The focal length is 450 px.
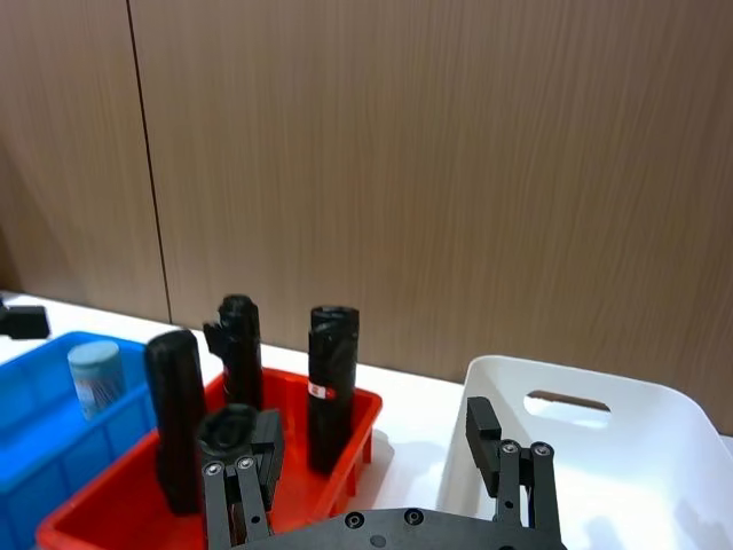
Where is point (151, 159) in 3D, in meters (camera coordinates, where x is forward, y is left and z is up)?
(0.644, 0.305, 0.167)

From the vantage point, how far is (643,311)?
1.666ft

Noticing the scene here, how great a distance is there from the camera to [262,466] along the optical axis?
0.457 ft

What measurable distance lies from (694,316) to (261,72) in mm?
576

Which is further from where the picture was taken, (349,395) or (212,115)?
(212,115)

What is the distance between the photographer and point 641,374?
1.745 feet

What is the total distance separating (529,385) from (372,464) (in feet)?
0.585

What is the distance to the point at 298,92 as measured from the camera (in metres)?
0.548

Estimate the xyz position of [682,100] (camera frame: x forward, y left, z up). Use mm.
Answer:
(433, -308, 170)

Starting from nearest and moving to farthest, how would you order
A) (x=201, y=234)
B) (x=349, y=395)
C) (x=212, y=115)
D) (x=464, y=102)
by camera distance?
(x=349, y=395) → (x=464, y=102) → (x=212, y=115) → (x=201, y=234)

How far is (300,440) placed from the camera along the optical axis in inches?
19.02

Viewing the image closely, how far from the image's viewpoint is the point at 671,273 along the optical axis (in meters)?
0.486

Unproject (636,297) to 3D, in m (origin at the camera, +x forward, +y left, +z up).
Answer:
(0.505, -0.307, -0.024)

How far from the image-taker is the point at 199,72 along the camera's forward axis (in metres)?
0.578

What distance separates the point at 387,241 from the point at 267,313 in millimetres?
221

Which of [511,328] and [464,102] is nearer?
[464,102]

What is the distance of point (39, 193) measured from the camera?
2.381 feet

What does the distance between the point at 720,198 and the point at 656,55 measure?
0.156 meters

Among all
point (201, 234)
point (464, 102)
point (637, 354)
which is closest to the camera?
point (464, 102)

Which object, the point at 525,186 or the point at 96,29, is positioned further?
the point at 96,29

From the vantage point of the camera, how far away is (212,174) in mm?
622

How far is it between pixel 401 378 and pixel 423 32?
1.394 feet

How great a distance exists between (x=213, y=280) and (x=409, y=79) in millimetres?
400
